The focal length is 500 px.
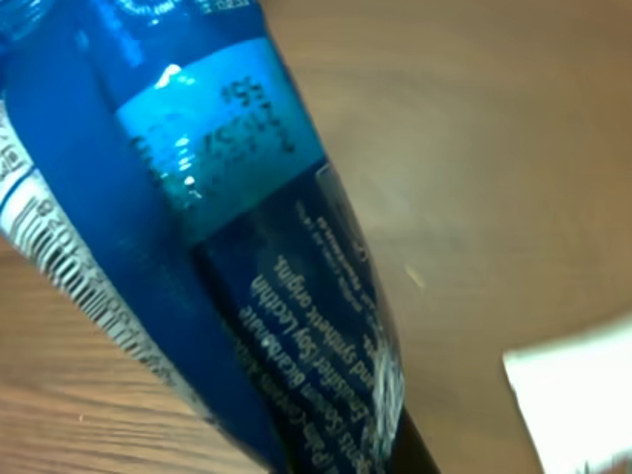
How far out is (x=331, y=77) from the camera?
32.5cm

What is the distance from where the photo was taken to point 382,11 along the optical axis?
1.071 ft

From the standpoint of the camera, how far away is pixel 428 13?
0.33 meters

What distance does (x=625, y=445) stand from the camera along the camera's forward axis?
0.29m

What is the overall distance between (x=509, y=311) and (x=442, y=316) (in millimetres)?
44

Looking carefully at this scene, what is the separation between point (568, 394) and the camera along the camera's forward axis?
290mm

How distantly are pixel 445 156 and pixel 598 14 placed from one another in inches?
5.69

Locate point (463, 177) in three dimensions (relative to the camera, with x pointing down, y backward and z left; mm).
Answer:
(-38, -317, -96)

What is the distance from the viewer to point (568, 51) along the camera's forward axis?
1.049 feet

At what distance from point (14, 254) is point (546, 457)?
0.35 m

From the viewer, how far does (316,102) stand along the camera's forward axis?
324 mm

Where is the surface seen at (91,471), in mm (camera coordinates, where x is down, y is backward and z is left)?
(144, -315, 137)

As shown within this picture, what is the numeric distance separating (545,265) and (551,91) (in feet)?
0.38

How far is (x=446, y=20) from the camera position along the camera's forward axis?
12.77 inches

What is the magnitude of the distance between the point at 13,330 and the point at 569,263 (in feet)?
1.16

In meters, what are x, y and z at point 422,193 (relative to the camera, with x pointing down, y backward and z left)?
(-0.028, -0.317, -0.069)

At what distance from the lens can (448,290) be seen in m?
0.31

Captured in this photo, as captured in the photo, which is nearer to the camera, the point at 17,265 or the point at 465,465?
the point at 465,465

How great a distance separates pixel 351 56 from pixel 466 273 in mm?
159
